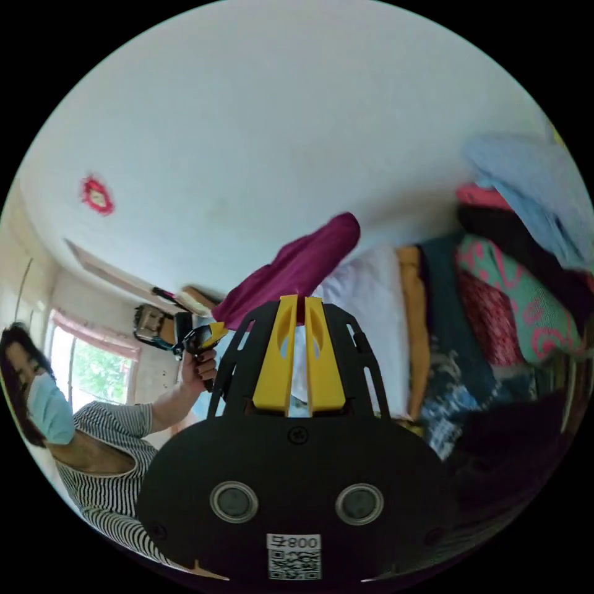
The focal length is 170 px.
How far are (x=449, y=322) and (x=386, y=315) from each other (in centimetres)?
29.7

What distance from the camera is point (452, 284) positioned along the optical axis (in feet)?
1.64

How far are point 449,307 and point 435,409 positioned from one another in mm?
356

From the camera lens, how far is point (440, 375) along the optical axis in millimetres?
429

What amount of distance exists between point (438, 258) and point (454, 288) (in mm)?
154

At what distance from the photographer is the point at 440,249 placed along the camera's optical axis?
0.57 meters

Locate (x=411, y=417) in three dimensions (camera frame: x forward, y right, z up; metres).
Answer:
(0.313, 0.273, -0.278)

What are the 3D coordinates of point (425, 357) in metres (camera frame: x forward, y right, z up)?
(0.362, 0.322, -0.137)

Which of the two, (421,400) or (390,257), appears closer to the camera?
(421,400)

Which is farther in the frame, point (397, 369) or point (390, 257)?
point (390, 257)

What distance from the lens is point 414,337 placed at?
39.0cm

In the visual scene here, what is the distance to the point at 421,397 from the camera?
0.33 metres

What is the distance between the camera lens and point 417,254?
1.529 feet

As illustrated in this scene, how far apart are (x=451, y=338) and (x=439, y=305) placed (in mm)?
129

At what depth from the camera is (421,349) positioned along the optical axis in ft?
1.22

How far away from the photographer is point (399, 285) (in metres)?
0.44

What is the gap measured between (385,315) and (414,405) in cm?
24.8

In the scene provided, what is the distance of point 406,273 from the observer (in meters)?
0.46

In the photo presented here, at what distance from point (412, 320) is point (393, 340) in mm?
80

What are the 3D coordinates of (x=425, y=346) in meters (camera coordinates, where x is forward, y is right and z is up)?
(0.371, 0.325, -0.110)
